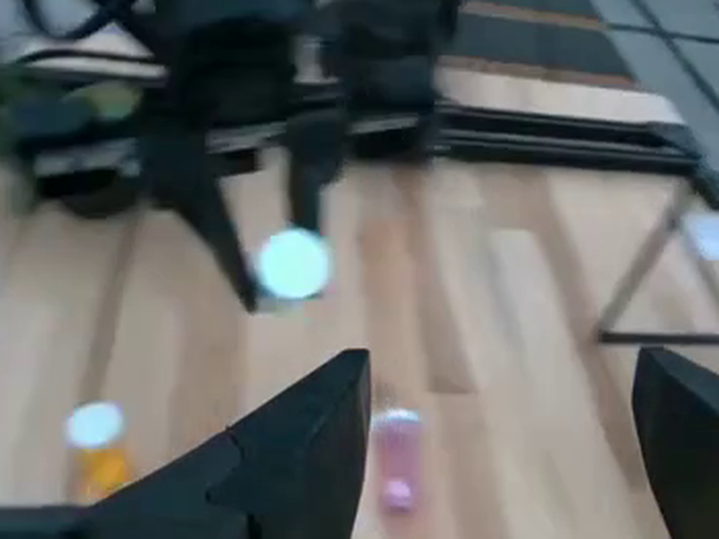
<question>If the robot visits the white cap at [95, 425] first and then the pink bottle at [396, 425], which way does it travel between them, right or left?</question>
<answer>right</answer>
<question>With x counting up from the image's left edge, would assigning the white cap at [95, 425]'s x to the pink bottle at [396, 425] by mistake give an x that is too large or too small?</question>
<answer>too small</answer>
